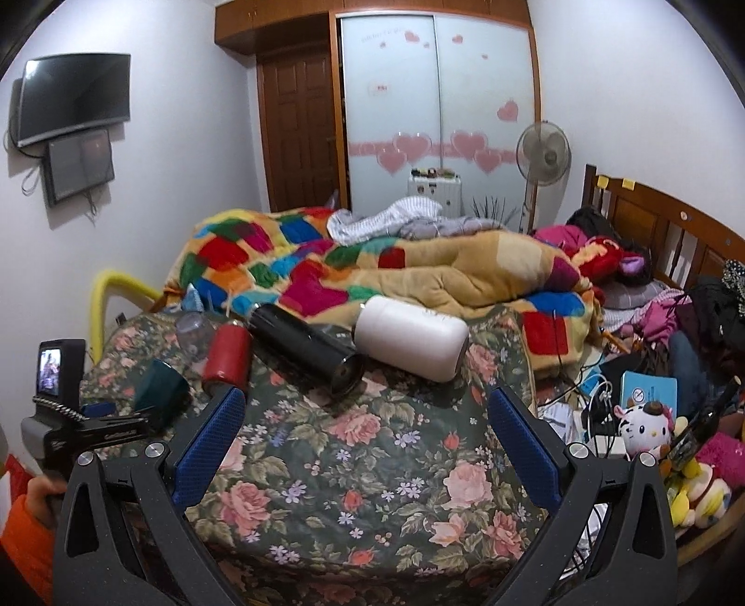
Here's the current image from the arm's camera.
Input: Sanity check: how long is the white bottle at <423, 341> really? I need it in m.
Output: Approx. 0.136 m.
Input: What distance separates the white bottle at <423, 341> from the camera? I need it in m.
Output: Approx. 0.327 m.
Input: the white bottle at <423, 341> how wide
I need it in m.
Output: Approx. 0.080 m.
